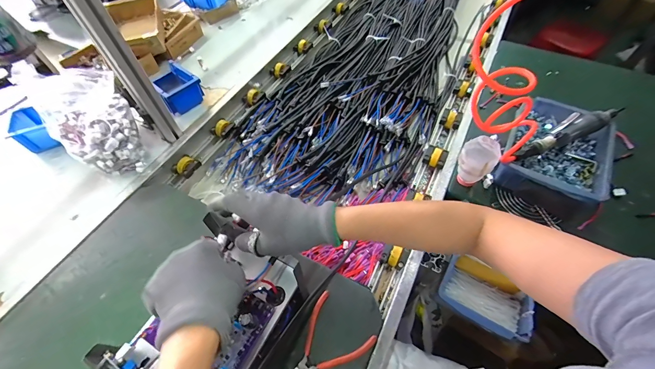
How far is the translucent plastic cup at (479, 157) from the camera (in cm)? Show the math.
Endpoints: (472, 138), (472, 186)
Actual span: about 9.8 cm
Span in pixels = 186 - 138 = 48 px
Focal length: about 290 px
Distance = focal length * actual span / span in pixels = 290 * 9.8 / 48 = 59.2 cm
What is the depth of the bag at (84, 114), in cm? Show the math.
Endpoints: (64, 69), (114, 173)
Actual span: about 25.3 cm
Span in pixels = sqrt((114 - 64)^2 + (173 - 69)^2) = 115 px
Distance = focal length * actual span / span in pixels = 290 * 25.3 / 115 = 63.8 cm
